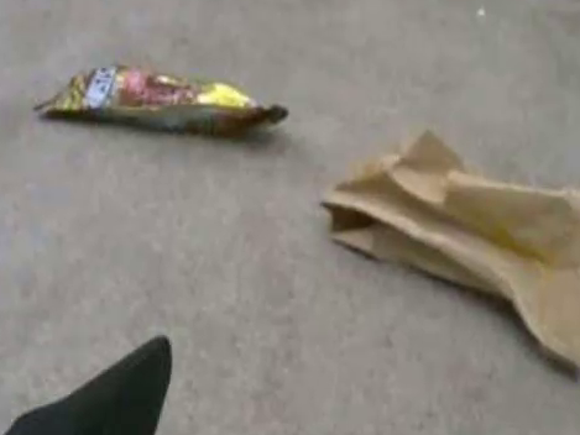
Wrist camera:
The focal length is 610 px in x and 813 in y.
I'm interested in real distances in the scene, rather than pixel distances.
* **distance point 11,6 to point 570,235:** 61.2 centimeters.
* **depth order point 570,235 vs point 43,422 - farther:** Point 570,235.
* **depth order point 120,314 vs point 238,209 - farther:** Point 238,209.
* **range offset point 353,139 behind point 329,231:** 9.4 centimeters.
* **viewer distance to point 11,6:** 70.5 centimeters.
* **distance from point 43,422 to point 120,314:** 28.1 centimeters.
* **straight-line distance point 353,139 to point 329,231:** 11.4 centimeters.
